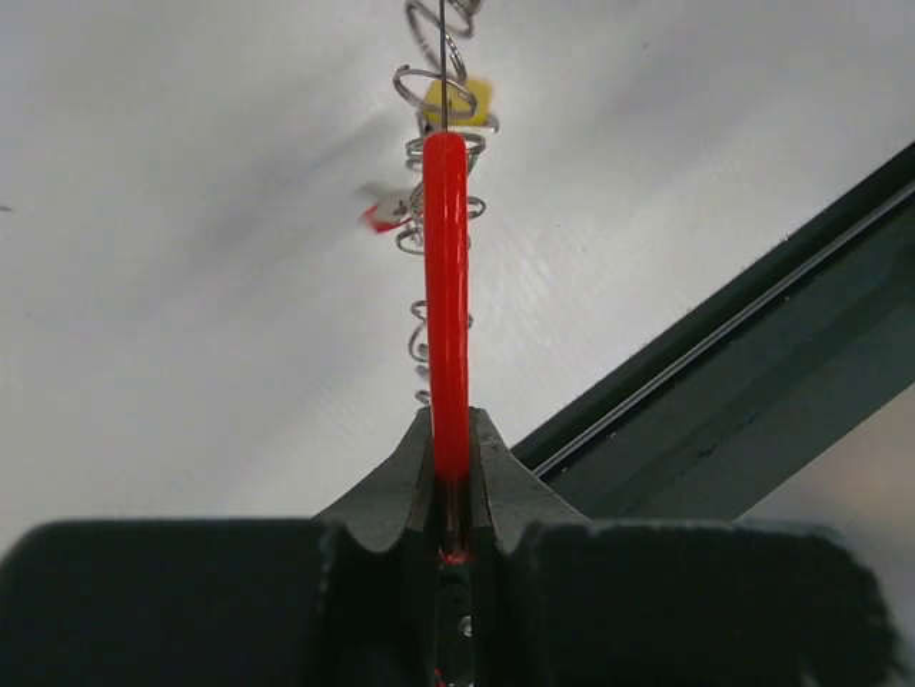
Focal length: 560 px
The red crescent grip at 443,149, length end to end in cm?
Answer:
~5.9 cm.
Say the depth of the red crescent grip at 443,149. [cm]
Answer:
~7.9 cm.
